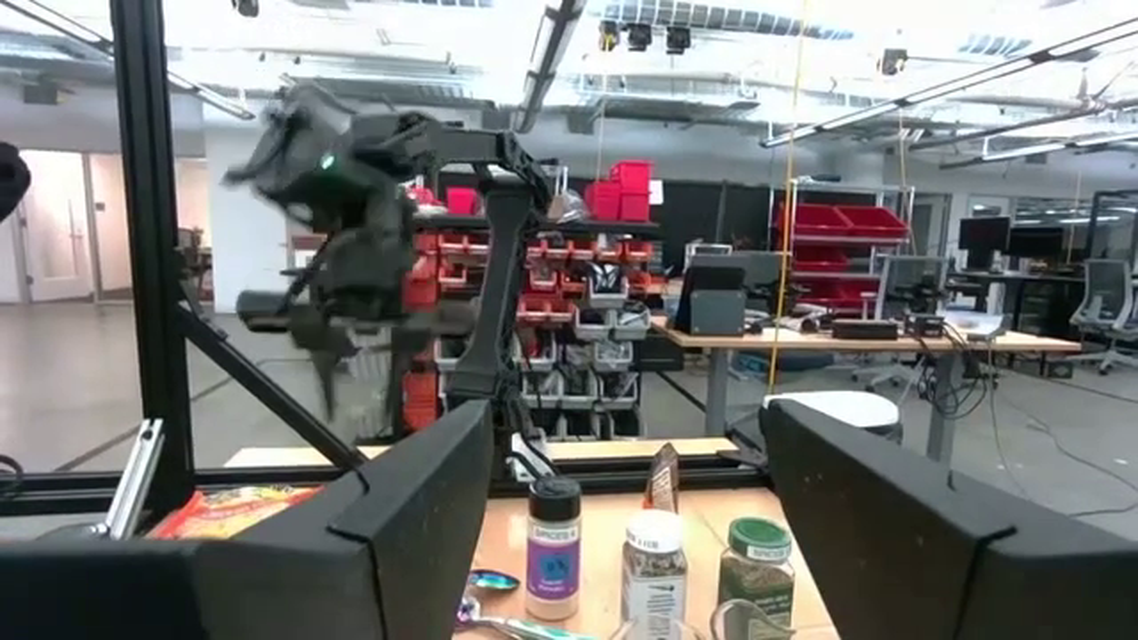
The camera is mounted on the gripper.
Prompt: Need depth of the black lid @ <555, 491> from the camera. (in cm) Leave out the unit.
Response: 47.9

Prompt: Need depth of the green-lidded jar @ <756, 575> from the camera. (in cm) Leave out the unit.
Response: 41.4

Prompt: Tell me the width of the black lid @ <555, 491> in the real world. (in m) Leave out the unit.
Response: 0.042

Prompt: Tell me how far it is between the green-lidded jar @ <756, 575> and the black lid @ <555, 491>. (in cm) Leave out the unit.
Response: 16.6

